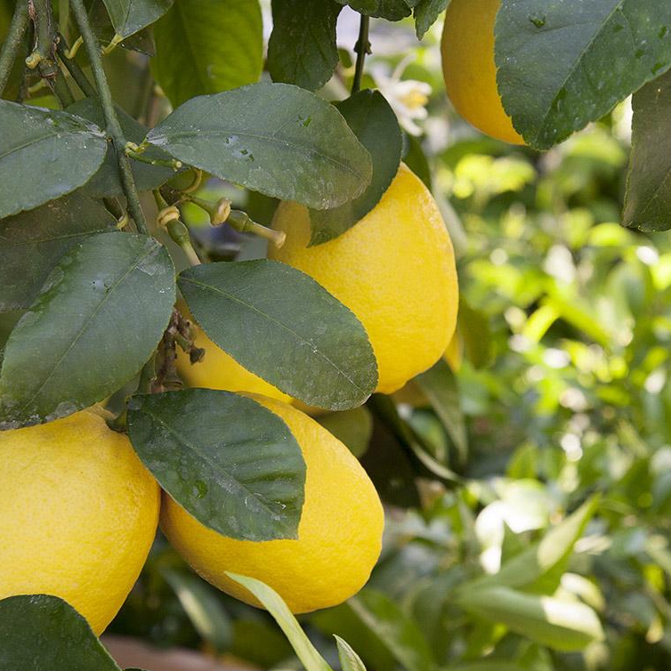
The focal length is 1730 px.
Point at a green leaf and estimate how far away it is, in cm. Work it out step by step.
Position in the image: (270, 142)
Edges: (165, 119), (371, 168)
Apparent span = sqrt((371 - 165)^2 + (168 - 119)^2) = 212 px
Physical span ≈ 6.0 cm
Distance = focal length * physical span / apparent span = 1730 * 6.0 / 212 = 49.0 cm
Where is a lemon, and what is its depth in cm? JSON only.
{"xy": [39, 524], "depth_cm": 48.6}
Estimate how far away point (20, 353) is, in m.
0.45
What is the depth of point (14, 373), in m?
0.45
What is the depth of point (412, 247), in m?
0.57
